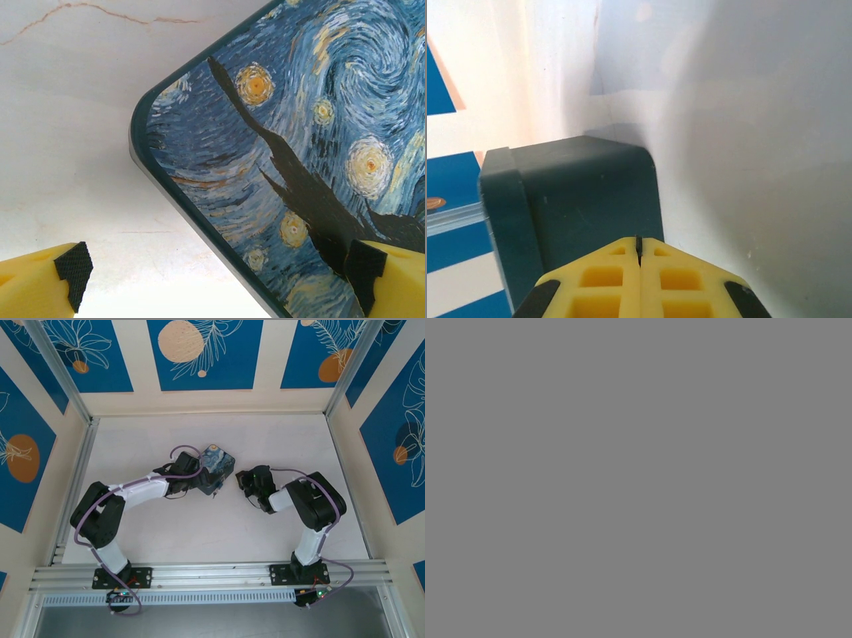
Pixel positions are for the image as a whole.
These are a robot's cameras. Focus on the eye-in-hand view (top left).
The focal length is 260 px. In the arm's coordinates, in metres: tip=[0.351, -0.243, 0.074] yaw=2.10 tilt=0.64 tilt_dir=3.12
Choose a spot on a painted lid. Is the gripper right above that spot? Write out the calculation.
Painted lid: pixel (298, 132)
Spot straight below the gripper: (181, 226)
Offset right in the image ≈ 0.033 m
Offset up in the image ≈ 0.045 m
Image right, in the arm's axes = (cos(yaw), sin(yaw)) = (cos(2.10), sin(2.10)) = (-0.505, 0.863)
Image up, in the arm's axes = (-sin(yaw), cos(yaw)) = (-0.863, -0.505)
Move = offset right × image right + offset up × image up = 0.033 × (-0.505, 0.863) + 0.045 × (-0.863, -0.505) = (-0.056, 0.006) m
New position = tip + move = (0.351, -0.243) + (-0.056, 0.006) = (0.295, -0.237) m
Distance to move = √((-0.056)² + 0.006²) = 0.056 m
Lined up (within 0.02 m)? 0.056 ≥ 0.02, so no
